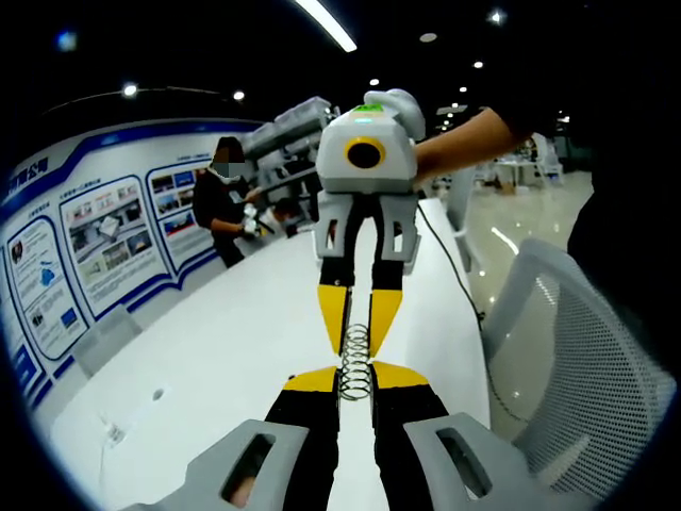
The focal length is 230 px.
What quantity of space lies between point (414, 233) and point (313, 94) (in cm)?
454.7

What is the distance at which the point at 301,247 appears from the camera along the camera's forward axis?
1147mm

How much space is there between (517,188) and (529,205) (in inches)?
28.67

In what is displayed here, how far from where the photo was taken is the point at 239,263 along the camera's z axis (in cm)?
125.0

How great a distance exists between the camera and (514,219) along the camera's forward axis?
2551mm

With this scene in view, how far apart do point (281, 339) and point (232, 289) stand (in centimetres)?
53.1

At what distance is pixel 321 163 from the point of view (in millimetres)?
156

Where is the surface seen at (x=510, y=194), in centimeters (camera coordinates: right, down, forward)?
(328.0, -133.2, 354.4)

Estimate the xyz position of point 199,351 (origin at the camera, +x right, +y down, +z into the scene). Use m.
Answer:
(-0.376, 0.233, 0.450)

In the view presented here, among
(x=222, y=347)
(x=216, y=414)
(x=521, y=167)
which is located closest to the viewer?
(x=216, y=414)

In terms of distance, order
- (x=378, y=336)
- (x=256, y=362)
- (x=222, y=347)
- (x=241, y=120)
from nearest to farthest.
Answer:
(x=378, y=336) < (x=256, y=362) < (x=222, y=347) < (x=241, y=120)

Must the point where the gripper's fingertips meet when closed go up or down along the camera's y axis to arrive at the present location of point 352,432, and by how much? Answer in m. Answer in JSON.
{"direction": "down", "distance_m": 0.148}

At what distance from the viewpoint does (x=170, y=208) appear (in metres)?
1.73

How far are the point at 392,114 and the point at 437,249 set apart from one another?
0.56 meters

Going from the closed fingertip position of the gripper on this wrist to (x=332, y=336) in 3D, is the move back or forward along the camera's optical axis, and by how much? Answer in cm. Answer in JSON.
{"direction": "forward", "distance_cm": 2.9}

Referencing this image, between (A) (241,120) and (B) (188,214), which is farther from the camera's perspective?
(A) (241,120)

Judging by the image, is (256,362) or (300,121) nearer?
(256,362)

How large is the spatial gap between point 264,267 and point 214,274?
5.355ft

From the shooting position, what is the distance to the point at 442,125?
15.265 ft

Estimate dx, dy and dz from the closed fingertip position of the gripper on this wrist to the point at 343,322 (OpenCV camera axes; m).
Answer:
(-0.006, -0.017, 0.032)

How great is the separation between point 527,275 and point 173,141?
2928 millimetres

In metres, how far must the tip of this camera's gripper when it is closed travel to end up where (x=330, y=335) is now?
0.03

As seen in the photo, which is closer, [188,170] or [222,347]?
[222,347]

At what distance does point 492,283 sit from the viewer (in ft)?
5.32

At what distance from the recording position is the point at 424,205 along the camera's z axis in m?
1.30

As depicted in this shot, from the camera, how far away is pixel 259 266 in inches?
41.40

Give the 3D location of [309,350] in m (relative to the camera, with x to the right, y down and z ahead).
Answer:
(-0.070, 0.165, 0.386)
